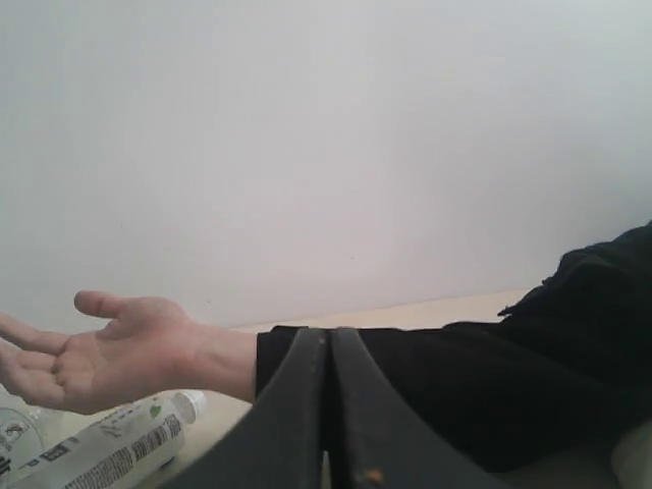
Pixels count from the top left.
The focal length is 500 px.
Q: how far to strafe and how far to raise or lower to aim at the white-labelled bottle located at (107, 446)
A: 175 millimeters left and 239 millimeters down to line up with the white-labelled bottle located at (107, 446).
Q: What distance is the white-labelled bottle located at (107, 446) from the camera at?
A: It's roughly 412 millimeters from the lens.
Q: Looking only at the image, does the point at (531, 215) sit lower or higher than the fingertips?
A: The point at (531, 215) is higher in the image.
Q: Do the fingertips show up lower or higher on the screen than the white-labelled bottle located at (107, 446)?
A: The fingertips are higher in the frame.
